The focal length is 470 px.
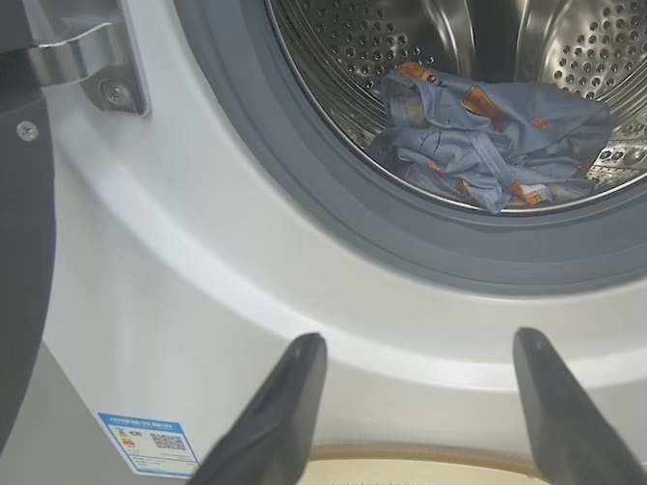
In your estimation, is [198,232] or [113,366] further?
[113,366]

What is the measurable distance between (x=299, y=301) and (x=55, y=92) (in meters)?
0.162

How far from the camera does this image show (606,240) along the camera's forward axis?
0.264m

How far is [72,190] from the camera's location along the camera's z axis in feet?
0.875

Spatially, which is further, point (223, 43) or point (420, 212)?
point (420, 212)

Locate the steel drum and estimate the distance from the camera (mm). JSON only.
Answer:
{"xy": [634, 29], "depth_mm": 433}

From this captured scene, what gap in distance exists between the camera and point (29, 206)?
20.9 cm

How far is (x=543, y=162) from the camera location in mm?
348

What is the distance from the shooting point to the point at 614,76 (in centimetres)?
45.8

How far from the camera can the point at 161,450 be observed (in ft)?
1.439

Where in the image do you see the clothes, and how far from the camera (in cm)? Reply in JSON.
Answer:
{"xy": [492, 141], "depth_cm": 34.1}

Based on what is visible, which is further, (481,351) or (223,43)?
(481,351)

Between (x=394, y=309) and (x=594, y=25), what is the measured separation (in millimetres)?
383

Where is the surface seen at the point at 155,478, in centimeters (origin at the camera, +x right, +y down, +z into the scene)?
(-16.0, 23.1, 49.5)

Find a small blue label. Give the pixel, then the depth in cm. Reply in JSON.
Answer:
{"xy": [149, 445], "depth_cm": 43.4}

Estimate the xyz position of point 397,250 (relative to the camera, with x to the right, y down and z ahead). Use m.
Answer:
(0.044, 0.004, 0.276)

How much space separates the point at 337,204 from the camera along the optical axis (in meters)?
0.260

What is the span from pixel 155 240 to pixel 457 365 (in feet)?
0.682

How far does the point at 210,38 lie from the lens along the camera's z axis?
219 mm

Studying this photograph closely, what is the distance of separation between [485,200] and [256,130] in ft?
0.553
